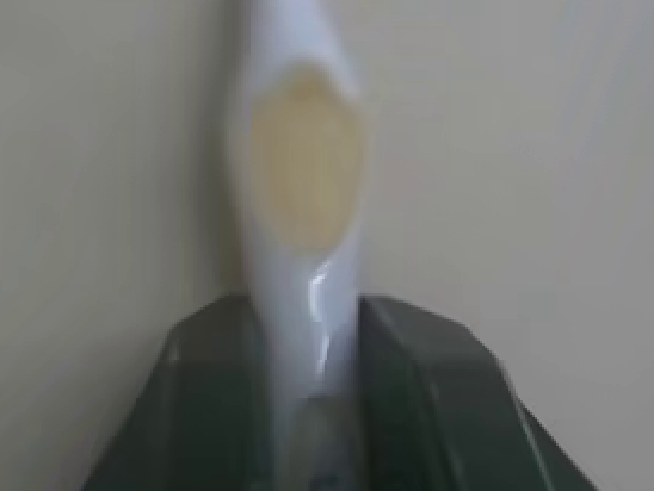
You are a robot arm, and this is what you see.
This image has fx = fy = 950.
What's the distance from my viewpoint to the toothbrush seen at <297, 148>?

Approximately 3.7 inches.

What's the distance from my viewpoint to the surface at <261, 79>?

Approximately 3.8 inches.

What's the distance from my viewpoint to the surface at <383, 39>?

Approximately 4.1 inches.

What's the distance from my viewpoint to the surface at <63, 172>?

Approximately 3.7 inches.

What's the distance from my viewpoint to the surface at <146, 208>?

Approximately 3.7 inches.

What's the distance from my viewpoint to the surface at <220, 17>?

Approximately 3.9 inches.

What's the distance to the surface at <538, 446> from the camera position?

Approximately 2.8 inches.

